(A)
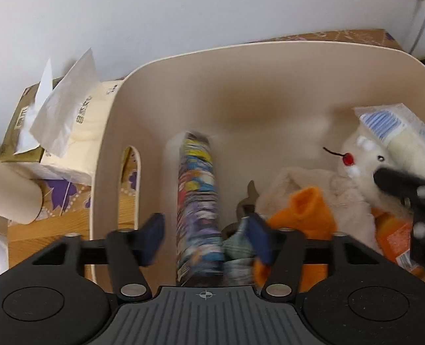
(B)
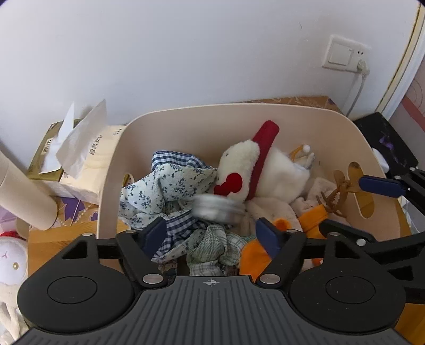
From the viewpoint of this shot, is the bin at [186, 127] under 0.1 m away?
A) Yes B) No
B
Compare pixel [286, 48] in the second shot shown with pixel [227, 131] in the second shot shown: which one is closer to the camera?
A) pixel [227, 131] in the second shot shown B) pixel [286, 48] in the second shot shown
A
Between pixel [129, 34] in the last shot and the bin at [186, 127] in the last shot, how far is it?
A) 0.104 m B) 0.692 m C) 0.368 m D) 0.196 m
D
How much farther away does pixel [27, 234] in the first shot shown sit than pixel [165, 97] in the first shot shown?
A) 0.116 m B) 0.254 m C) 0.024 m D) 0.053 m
D
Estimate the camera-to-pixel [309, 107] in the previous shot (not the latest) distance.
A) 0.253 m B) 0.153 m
A
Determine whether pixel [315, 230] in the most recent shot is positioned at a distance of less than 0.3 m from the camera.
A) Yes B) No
A
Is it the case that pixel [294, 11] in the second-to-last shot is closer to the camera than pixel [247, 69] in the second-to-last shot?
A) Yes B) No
B
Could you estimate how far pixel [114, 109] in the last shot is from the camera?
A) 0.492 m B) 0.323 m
B
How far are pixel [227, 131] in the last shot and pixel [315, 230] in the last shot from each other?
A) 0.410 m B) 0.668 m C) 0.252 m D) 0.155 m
D
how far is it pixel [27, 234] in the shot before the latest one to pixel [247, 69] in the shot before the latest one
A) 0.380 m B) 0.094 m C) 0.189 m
A
